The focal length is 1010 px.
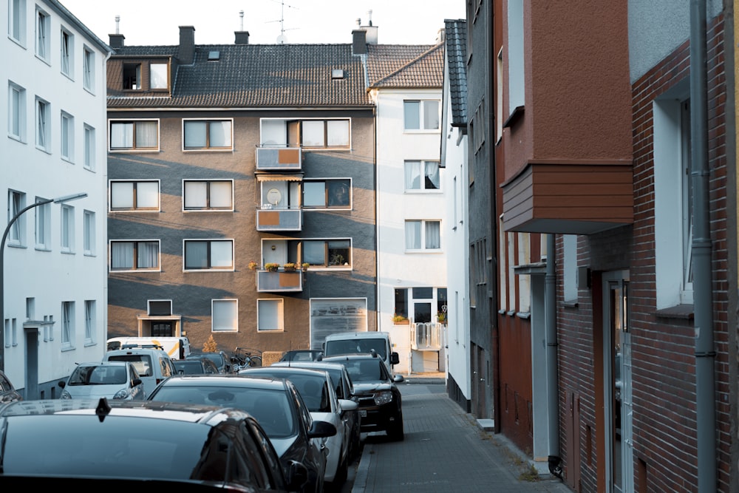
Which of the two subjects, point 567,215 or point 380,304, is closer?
point 567,215

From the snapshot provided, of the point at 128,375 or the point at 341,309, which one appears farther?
the point at 341,309

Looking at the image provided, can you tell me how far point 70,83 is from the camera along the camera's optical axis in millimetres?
34219

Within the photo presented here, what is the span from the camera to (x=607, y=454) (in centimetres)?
1027

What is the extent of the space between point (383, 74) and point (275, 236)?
32.2ft

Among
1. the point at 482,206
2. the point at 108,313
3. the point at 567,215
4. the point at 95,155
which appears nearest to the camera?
the point at 567,215

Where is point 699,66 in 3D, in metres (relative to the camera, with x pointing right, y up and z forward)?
(2.09, 1.14, 6.42)

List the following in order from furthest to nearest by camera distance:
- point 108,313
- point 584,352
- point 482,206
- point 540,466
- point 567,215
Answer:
point 108,313 > point 482,206 > point 540,466 > point 584,352 > point 567,215

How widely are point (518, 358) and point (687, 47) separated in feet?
33.7

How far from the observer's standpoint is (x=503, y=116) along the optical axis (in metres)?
10.6

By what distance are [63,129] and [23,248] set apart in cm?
601

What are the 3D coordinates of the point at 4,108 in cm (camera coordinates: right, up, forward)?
(-1021, 386, 2833)

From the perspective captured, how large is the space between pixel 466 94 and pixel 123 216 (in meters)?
23.6

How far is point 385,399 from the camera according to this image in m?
20.3

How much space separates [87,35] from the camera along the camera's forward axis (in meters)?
36.0

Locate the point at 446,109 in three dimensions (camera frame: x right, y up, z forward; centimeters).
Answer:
(246, 435, 3228)

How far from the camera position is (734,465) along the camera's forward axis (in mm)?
5902

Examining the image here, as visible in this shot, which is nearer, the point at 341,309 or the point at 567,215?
the point at 567,215

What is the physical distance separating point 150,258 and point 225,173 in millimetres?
5222

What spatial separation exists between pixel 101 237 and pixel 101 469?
113 feet

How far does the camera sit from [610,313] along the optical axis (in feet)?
32.9

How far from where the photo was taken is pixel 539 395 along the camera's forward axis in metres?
15.0

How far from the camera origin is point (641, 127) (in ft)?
26.6
